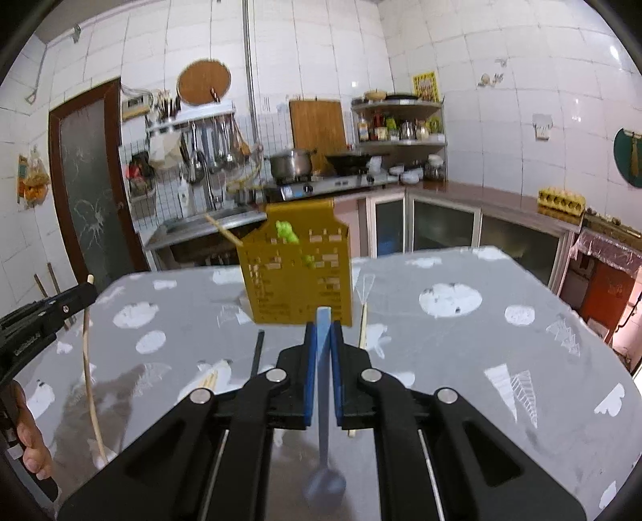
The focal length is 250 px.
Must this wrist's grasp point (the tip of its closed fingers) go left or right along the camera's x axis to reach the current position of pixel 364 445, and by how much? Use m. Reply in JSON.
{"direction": "right", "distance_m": 0.038}

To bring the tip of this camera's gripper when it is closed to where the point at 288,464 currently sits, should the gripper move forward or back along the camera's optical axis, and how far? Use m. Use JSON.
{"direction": "forward", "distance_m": 0.035}

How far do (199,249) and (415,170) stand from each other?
1.684 metres

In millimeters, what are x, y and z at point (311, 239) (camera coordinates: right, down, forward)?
(-16, -37, 383)

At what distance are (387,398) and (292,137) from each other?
5.971 ft

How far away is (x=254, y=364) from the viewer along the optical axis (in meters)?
0.286

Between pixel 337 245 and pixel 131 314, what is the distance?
44.9 cm

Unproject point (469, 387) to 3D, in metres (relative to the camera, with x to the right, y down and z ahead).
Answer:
(0.162, 0.137, 0.210)

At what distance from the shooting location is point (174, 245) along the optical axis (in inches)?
41.51

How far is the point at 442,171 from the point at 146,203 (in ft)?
7.100

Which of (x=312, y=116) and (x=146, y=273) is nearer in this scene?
(x=146, y=273)

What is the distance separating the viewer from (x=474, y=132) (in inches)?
53.85

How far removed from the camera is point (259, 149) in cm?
146.3

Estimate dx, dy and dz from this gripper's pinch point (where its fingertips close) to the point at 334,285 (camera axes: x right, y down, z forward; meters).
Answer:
(0.015, -0.007, 0.197)

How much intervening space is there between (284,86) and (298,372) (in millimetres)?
1905

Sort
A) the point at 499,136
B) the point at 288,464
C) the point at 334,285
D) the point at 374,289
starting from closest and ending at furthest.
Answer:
the point at 288,464
the point at 334,285
the point at 374,289
the point at 499,136

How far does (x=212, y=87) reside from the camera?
3.943 ft

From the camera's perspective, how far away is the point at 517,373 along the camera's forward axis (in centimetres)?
20.2

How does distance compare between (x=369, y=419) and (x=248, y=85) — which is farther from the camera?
(x=248, y=85)

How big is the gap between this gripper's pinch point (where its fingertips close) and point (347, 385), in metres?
0.058

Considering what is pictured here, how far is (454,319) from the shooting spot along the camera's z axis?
1.050 ft

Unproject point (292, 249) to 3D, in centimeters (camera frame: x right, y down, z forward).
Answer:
(-3.7, -1.7, 31.3)

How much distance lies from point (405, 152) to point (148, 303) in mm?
2128

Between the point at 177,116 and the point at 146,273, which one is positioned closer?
the point at 146,273

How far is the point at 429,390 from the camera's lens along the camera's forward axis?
22.2 centimetres

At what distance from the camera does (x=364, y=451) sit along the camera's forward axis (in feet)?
0.566

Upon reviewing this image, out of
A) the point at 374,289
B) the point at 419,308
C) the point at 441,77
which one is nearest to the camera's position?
the point at 419,308
